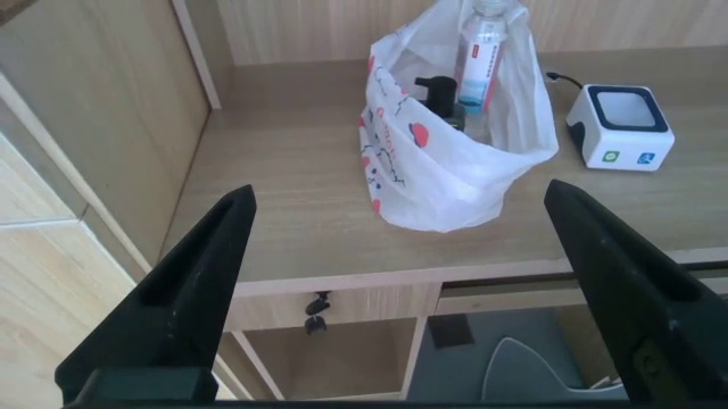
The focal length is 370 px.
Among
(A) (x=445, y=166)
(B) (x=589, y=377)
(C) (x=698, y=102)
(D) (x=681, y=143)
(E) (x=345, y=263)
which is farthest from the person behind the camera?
(B) (x=589, y=377)

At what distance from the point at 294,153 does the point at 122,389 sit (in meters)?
0.463

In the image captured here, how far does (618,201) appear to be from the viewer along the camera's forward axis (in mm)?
465

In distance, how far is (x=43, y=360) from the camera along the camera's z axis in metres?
0.470

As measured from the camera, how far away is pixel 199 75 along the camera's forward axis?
0.537 meters

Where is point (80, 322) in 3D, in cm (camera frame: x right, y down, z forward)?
(-31.5, 11.5, 41.0)

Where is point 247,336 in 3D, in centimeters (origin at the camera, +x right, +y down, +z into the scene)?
(-17.6, 17.9, 55.7)

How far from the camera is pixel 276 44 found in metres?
0.637

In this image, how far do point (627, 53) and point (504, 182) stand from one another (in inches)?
21.98

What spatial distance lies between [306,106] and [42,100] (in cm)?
36.3

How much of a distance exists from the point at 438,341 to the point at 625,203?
2.232 feet

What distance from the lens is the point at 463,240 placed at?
1.381 feet

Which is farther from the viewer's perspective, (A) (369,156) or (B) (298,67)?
(B) (298,67)

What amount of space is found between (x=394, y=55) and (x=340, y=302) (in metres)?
0.324

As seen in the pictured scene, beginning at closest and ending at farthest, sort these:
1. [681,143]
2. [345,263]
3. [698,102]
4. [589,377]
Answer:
[345,263] < [681,143] < [698,102] < [589,377]

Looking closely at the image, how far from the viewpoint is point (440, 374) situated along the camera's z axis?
98.1cm

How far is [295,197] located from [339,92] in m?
0.231

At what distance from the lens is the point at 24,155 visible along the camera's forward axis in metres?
0.249

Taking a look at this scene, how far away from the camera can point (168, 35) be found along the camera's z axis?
0.445m

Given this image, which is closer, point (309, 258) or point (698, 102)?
point (309, 258)

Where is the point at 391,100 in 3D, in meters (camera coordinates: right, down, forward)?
(0.029, -0.126, 0.403)

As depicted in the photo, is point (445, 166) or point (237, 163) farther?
point (237, 163)

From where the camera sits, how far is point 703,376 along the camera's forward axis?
0.069m
